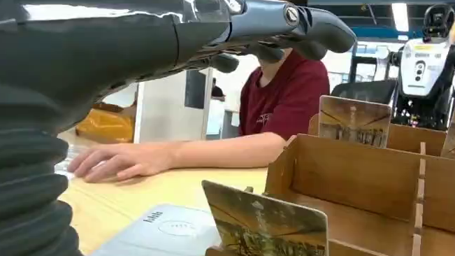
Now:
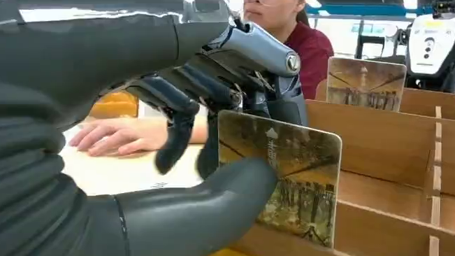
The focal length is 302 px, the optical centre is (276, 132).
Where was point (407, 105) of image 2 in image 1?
[393, 140]
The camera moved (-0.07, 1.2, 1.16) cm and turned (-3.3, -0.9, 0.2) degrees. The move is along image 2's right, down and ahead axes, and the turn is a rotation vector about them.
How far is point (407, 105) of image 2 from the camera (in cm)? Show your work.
In image 1: (393, 140)
Lens distortion: small
With the camera's turn undone = (393, 140) rotated by (3.3, 0.9, -0.2) degrees = (399, 122)
Disparity in y = 122 - 105 = 17 px
Pixels from centre = 122 - 132 = -10 px
Depth = (focal length * move down - pixels from centre * move ahead) / disparity = (302 * 1.2 - (-10) * 1.16) / 17 = (362.4 - (-11.6)) / 17 = 374 / 17 = 22.0 cm
